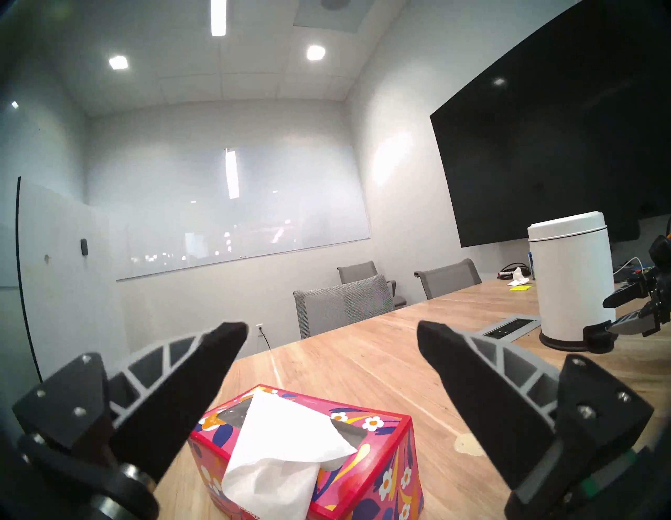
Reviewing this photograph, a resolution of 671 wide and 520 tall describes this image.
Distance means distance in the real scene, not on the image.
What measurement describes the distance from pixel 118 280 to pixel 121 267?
0.433 ft

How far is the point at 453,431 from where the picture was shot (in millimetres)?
326

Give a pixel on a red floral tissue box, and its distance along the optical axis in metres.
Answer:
(366, 436), 0.201 metres

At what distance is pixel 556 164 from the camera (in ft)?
3.284

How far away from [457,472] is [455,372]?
0.954 ft

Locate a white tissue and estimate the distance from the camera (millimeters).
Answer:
(280,447), 161 millimeters

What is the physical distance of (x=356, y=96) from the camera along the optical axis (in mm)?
2777

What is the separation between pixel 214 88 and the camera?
7.922 ft

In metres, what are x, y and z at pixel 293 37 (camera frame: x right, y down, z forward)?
(-0.362, -1.962, 1.999)

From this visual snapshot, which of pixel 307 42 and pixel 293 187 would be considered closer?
pixel 307 42

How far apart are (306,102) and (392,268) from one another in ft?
7.314

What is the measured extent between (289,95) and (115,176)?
2086 millimetres

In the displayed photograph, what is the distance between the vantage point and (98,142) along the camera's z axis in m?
2.201

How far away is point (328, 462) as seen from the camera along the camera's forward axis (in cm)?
17.7

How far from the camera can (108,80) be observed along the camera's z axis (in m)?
1.779

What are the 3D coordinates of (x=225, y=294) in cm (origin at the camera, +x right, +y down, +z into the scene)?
(-109.1, 36.2, 250.9)

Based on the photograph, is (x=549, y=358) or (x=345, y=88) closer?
(x=549, y=358)

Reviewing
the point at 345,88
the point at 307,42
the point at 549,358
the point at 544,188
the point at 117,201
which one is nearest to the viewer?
the point at 549,358

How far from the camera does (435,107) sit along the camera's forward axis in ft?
5.898
